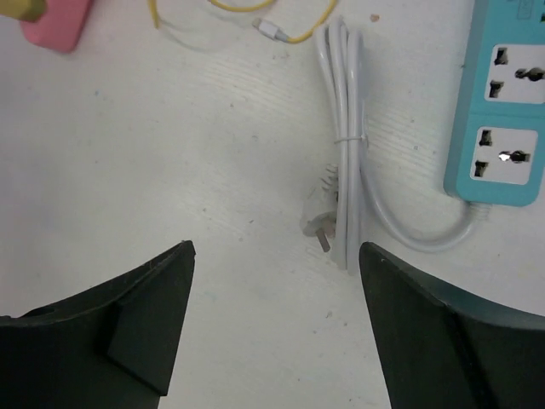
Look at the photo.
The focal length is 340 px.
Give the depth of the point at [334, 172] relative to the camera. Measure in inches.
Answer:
9.6
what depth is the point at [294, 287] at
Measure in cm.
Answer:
28.4
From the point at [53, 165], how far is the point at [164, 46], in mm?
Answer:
164
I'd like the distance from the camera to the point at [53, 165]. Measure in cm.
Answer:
32.7
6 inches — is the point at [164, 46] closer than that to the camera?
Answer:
nope
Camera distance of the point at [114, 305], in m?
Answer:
0.080
